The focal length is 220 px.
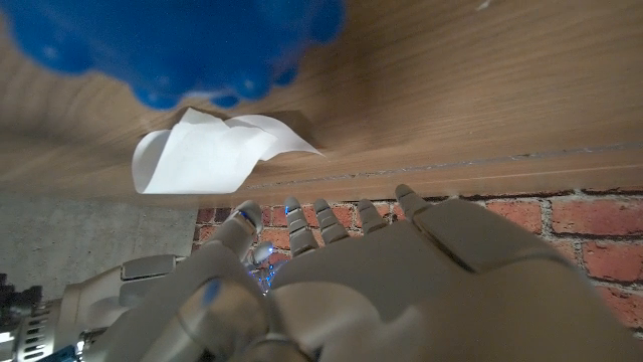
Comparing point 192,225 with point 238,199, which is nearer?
point 238,199

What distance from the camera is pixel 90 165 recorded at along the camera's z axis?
0.307 meters

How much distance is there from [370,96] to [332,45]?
0.047 metres

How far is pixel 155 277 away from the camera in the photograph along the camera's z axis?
225 mm

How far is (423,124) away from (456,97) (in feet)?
0.120

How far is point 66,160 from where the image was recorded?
28.5cm

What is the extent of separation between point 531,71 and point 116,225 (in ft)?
3.431

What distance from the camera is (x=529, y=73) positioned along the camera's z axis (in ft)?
0.398

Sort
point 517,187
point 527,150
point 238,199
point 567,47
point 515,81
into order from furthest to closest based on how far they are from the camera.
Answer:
point 238,199 > point 517,187 > point 527,150 > point 515,81 > point 567,47

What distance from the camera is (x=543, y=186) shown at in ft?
1.280

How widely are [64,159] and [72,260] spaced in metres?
0.622

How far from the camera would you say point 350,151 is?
240 millimetres

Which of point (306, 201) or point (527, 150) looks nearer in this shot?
point (527, 150)

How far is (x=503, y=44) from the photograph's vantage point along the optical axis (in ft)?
0.335

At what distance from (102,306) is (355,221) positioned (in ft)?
1.632

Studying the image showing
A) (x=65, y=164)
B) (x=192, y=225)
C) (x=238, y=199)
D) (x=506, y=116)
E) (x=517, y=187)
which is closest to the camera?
(x=506, y=116)

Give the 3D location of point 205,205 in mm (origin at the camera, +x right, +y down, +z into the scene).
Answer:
(-392, 61, 788)

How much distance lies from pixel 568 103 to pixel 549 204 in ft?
1.330

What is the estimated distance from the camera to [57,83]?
133 millimetres

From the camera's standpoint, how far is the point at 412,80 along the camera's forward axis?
0.127 metres

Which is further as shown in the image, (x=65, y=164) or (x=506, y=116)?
(x=65, y=164)

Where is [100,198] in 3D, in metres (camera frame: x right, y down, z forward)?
(-0.610, 0.031, 0.633)

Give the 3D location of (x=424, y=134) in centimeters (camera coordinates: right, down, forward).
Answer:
(9.5, -4.2, 19.7)
